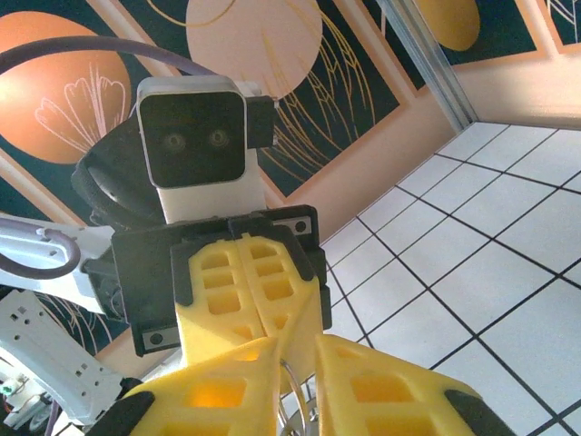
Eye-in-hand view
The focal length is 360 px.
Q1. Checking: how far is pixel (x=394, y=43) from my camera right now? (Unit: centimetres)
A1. I'd estimate 70.4 centimetres.

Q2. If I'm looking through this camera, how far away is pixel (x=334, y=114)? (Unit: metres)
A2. Roughly 0.734 metres.

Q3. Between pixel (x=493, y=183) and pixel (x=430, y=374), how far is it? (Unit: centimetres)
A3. roughly 53.9 centimetres

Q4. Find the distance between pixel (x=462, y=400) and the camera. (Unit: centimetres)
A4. That's 6.0 centimetres.

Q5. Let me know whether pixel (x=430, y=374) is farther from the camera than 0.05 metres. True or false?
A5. true

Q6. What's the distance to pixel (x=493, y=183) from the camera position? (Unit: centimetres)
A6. Looks like 52.6 centimetres.

